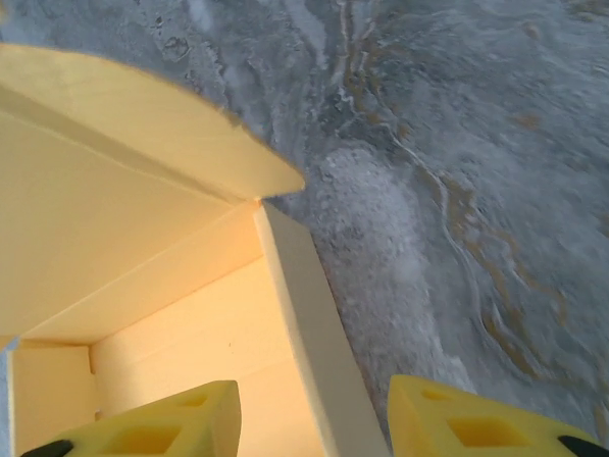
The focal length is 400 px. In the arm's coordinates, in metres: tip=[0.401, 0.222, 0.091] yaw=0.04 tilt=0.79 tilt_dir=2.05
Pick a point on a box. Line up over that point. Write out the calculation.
Box: pixel (146, 280)
Where the gripper would land: (385, 375)
Gap right in the picture ≈ -0.096 m
Gap up in the picture ≈ 0.042 m
Picture right, in the arm's axes = (cos(yaw), sin(yaw)) = (cos(0.04), sin(0.04)) = (0.999, 0.040)
Picture up, in the arm's axes = (-sin(yaw), cos(yaw)) = (-0.040, 0.999)
Move = gap right × picture right + gap up × picture up = -0.096 × (0.999, 0.040) + 0.042 × (-0.040, 0.999) = (-0.098, 0.038) m
Goal = tip + move = (0.401, 0.222) + (-0.098, 0.038) = (0.303, 0.260) m
Length of the move = √((-0.098)² + 0.038²) = 0.105 m
Lined up already (within 0.02 m)? 0.105 ≥ 0.02, so no
